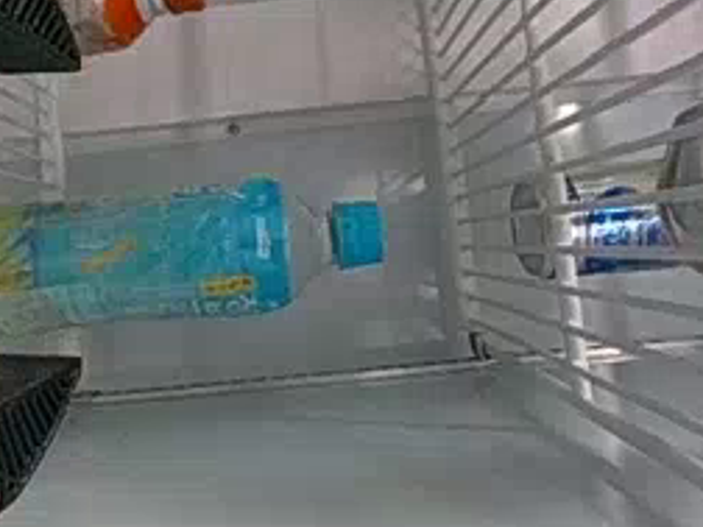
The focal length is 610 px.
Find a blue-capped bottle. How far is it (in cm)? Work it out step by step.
Pixel: (205, 249)
Edges: (151, 196), (164, 315)
Span in pixels = √((164 − 151)² + (315 − 196)²) = 120 px
Real span ≈ 5.4 cm
Distance = focal length × real span / span in pixels = 610 × 5.4 / 120 = 27.4 cm
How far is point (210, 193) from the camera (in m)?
0.275
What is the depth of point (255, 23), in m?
0.446
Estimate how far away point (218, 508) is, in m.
0.221
